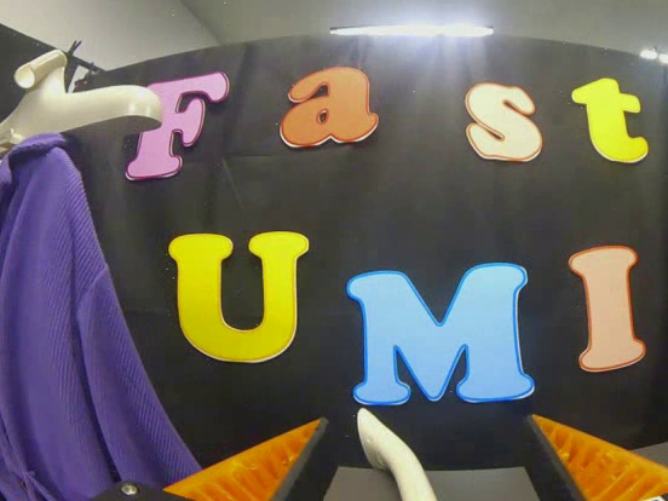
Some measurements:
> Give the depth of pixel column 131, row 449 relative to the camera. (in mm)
around 255 mm
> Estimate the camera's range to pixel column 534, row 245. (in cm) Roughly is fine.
around 70 cm
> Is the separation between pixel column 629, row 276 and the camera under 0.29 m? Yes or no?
no
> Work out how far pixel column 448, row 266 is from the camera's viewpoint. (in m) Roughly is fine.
around 0.74 m
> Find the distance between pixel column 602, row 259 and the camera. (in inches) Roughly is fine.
around 25 in
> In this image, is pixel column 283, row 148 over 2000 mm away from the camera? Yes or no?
no
